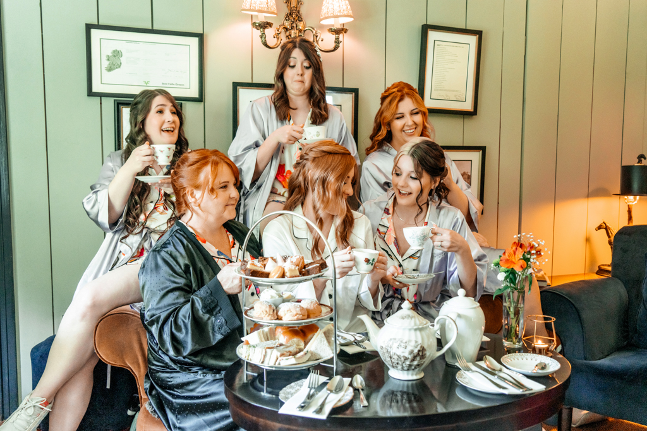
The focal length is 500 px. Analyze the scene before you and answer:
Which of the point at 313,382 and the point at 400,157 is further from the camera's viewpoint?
the point at 400,157

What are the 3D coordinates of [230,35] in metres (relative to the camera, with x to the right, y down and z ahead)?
(-0.52, -1.02, 2.82)

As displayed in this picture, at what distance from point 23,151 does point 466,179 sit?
2.63m

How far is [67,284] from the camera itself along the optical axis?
2.67 metres

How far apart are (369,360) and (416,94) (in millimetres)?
1759

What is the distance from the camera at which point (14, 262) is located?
2.59 metres

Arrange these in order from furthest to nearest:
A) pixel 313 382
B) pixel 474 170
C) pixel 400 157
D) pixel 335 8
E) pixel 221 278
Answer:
pixel 474 170 > pixel 335 8 > pixel 400 157 > pixel 221 278 > pixel 313 382

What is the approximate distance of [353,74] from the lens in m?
3.07

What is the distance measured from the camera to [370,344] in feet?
5.33

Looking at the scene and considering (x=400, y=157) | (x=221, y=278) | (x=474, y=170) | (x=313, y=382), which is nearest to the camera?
(x=313, y=382)

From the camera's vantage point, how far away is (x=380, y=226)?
235 centimetres

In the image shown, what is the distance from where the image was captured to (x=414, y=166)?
221 cm

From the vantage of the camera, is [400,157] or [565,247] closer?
[400,157]

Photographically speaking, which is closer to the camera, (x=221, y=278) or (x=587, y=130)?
(x=221, y=278)

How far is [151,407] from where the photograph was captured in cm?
172

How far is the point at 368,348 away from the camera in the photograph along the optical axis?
5.24ft

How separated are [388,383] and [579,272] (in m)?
2.98

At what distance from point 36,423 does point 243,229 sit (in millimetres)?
1077

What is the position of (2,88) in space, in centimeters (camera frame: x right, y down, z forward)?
(-161, -64, 250)

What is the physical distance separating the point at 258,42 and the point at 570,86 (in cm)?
228

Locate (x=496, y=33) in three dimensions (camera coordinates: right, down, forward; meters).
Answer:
(1.17, -1.23, 3.38)

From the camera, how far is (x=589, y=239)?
12.4 ft

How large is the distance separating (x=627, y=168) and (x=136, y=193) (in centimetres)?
319
